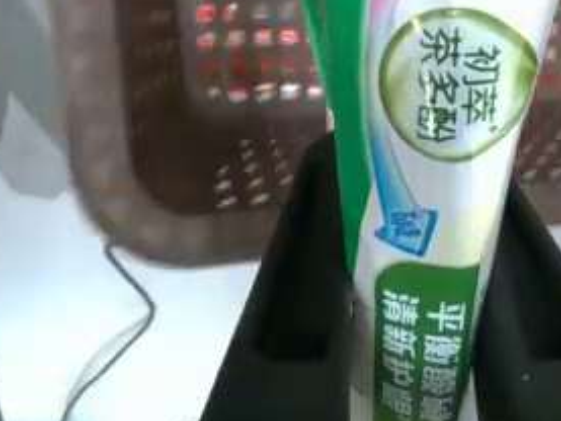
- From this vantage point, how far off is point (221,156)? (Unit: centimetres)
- about 24.9 centimetres
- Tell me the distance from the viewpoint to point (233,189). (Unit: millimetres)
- about 228 millimetres
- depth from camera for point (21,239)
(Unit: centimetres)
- about 108.5 centimetres
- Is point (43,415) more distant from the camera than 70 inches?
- no
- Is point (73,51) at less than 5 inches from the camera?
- no
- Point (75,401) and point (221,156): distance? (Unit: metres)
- about 1.051 metres
